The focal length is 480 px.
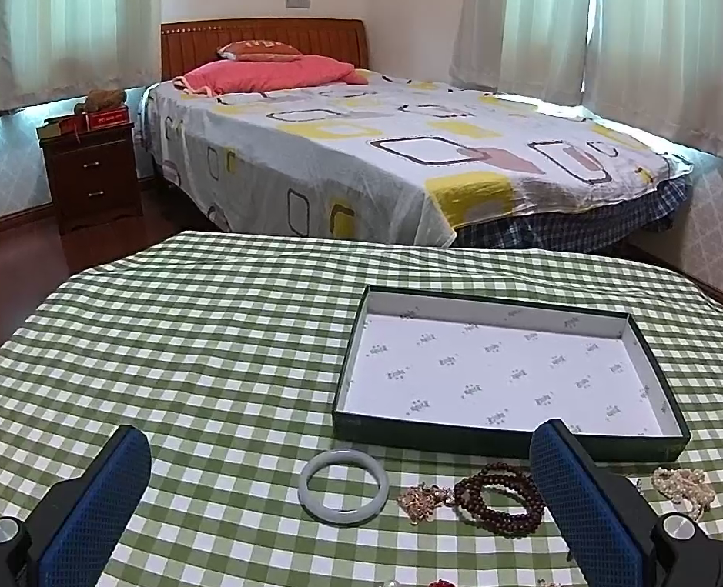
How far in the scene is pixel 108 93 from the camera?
1873 mm

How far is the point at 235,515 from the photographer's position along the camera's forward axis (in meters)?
0.313

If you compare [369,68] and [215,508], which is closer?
[215,508]

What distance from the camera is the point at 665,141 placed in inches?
59.98

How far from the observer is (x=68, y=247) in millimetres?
1814

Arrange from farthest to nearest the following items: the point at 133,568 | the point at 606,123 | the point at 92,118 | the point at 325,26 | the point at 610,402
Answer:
the point at 325,26 → the point at 92,118 → the point at 606,123 → the point at 610,402 → the point at 133,568

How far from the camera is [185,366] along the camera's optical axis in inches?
17.97

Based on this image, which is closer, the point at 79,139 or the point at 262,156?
the point at 262,156

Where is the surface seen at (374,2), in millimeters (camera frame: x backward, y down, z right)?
(-2645, -1882, 103)

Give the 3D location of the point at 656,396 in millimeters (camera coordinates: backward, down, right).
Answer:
(-415, 106, 308)

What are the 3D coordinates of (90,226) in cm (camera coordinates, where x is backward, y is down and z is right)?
(-200.1, -32.8, -130.5)

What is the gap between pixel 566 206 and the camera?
1.022 metres

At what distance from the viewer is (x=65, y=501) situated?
75mm

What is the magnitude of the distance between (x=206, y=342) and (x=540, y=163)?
0.929 m

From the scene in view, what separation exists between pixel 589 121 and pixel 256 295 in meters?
1.701

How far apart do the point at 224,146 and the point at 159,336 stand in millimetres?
1029

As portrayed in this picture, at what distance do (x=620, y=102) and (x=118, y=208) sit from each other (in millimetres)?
2317

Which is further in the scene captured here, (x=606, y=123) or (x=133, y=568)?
(x=606, y=123)

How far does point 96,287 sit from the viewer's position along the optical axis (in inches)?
22.92

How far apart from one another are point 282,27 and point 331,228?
2084 mm

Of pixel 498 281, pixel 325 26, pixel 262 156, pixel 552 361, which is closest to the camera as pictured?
pixel 552 361

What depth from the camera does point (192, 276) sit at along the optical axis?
617 mm

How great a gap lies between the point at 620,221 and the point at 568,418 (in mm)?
1091
